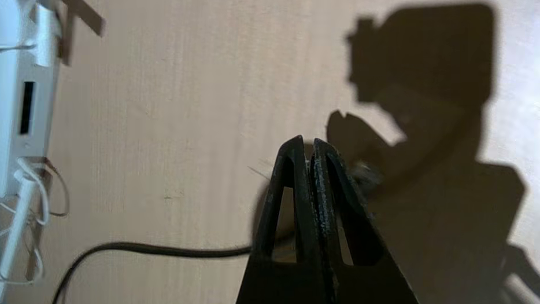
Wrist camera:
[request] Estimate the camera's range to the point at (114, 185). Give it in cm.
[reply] 32.4cm
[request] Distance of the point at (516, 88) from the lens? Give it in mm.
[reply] 147mm
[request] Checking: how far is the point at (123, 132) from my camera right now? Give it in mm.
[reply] 303mm
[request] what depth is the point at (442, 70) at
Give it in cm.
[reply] 16.2cm
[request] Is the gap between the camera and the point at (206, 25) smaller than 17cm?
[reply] no
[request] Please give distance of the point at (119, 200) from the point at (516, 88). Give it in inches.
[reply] 11.7in
